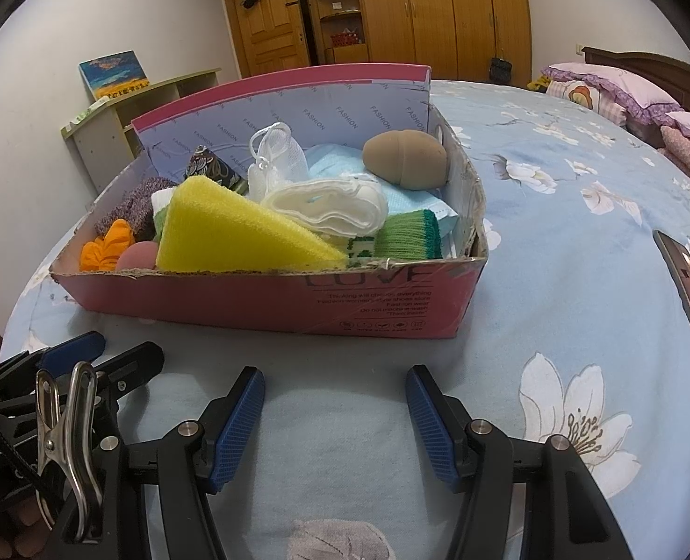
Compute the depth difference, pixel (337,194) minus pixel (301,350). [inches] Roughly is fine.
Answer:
-1 inch
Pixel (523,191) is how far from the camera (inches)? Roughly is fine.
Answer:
7 inches
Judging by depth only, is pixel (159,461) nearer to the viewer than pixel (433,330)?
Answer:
yep
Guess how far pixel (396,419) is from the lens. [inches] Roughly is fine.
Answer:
4 inches
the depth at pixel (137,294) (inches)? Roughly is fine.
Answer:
5 inches
